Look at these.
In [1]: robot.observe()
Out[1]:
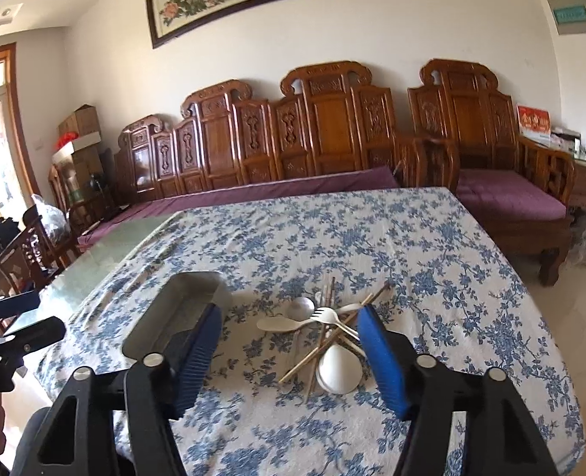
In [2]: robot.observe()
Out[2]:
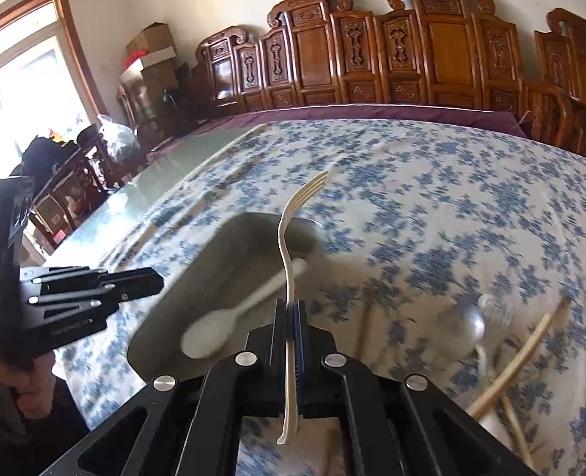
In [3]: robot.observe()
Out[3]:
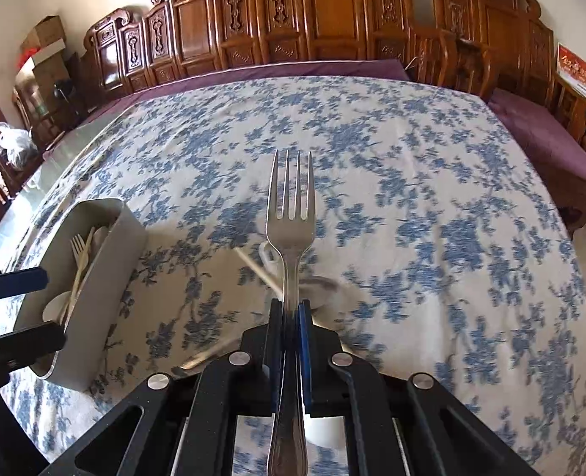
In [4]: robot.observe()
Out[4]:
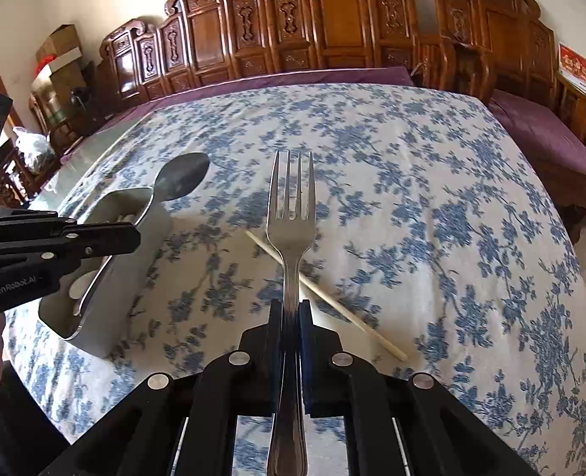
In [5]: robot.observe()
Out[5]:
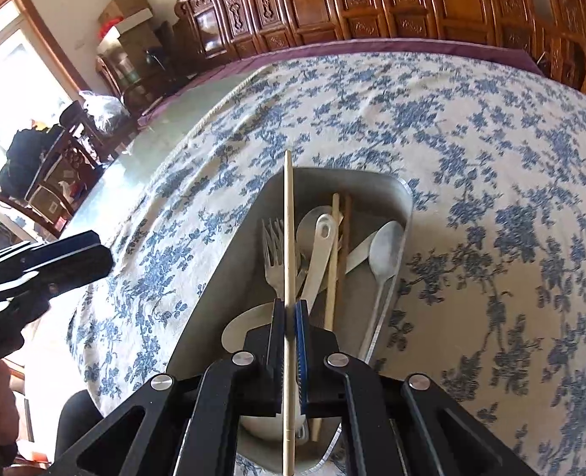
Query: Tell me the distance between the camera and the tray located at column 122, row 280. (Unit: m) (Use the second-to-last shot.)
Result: about 0.23 metres
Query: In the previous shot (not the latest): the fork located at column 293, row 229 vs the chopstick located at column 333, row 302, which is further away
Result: the chopstick
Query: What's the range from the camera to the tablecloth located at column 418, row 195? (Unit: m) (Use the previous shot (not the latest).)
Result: about 0.28 metres
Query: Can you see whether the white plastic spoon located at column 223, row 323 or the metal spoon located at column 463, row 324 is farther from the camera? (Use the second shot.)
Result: the white plastic spoon
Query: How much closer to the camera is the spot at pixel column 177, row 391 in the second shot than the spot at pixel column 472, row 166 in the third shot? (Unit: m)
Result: 0.22 metres
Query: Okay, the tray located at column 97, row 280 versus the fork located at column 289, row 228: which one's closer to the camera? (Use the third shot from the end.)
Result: the fork
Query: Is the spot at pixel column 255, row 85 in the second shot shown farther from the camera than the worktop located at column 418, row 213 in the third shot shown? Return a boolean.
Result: true
